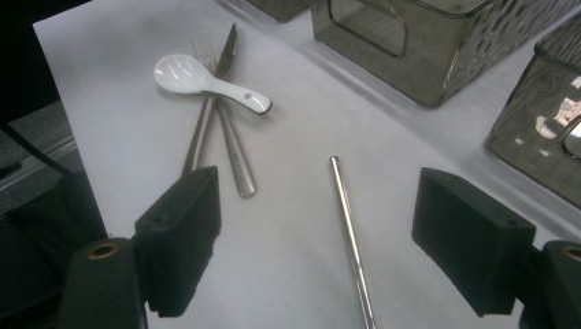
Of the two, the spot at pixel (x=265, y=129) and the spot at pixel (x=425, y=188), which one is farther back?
The spot at pixel (x=265, y=129).
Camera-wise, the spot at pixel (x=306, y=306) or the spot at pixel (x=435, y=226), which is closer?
The spot at pixel (x=435, y=226).
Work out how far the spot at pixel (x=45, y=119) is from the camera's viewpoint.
131.8 cm.
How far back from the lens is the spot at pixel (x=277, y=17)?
33.0 cm.
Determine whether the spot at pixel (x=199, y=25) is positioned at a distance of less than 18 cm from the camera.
No.
